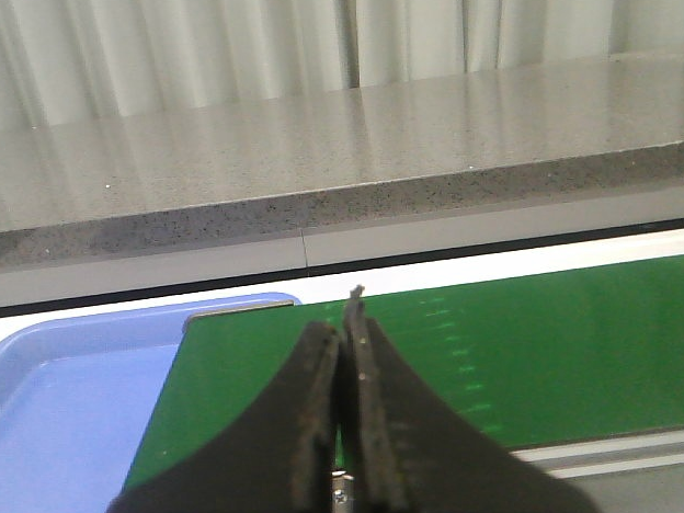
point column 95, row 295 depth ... 56.9 cm
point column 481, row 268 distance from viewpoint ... 54.5 cm
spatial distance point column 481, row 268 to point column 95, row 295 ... 40.1 cm
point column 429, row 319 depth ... 35.0 cm
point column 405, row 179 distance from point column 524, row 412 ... 29.7 cm
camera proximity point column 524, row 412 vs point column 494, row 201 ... Point column 524, row 412
